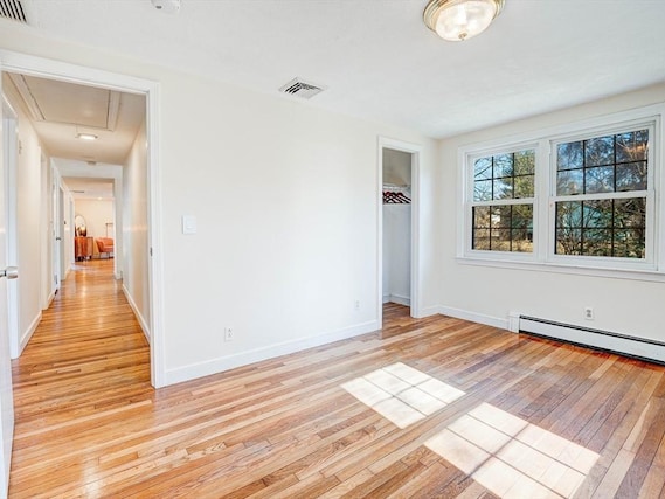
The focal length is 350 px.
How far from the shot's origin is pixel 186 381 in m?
2.60

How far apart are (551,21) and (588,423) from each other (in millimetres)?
2350

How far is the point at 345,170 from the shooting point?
11.8 feet

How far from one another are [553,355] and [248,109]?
3.46 meters

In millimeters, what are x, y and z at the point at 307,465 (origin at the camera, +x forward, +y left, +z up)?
(1708, 122, -1064)

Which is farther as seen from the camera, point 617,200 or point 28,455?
point 617,200

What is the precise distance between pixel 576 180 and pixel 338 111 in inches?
96.8

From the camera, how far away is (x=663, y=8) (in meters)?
1.87

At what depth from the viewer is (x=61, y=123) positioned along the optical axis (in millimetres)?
3744

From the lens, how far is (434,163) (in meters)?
4.54

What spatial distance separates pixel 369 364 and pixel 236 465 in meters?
1.50

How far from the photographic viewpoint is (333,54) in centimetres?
233

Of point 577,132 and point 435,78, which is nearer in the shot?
point 435,78

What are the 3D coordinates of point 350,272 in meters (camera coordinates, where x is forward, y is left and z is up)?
(3.69, -0.18, -0.25)

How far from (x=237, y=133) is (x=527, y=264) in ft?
10.7

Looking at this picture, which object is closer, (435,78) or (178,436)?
(178,436)

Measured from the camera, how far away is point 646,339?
3.03m

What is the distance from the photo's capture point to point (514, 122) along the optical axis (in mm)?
3823

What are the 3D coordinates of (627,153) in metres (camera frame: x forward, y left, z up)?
(3.18, -2.66, 0.87)

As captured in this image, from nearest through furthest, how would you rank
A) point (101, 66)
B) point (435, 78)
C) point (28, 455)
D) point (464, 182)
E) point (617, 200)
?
point (28, 455) → point (101, 66) → point (435, 78) → point (617, 200) → point (464, 182)

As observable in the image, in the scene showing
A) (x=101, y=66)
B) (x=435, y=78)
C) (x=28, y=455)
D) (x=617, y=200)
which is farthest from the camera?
(x=617, y=200)

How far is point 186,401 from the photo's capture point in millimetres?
2313

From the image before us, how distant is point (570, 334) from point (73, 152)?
22.5 ft
